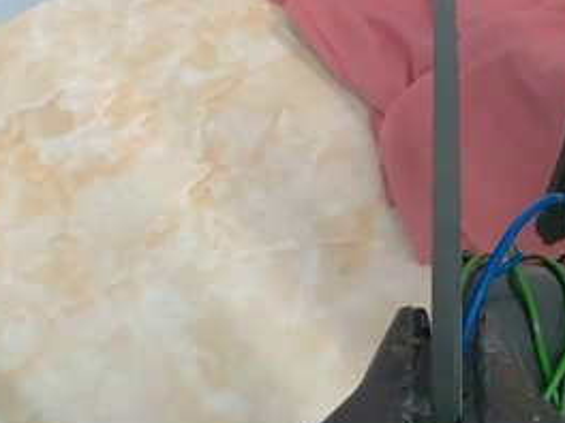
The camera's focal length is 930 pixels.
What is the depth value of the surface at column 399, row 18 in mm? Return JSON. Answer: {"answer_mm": 570}
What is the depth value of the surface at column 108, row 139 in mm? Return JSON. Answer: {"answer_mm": 576}
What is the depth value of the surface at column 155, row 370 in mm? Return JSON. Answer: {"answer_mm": 512}
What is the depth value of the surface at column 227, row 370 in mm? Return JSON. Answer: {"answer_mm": 508}
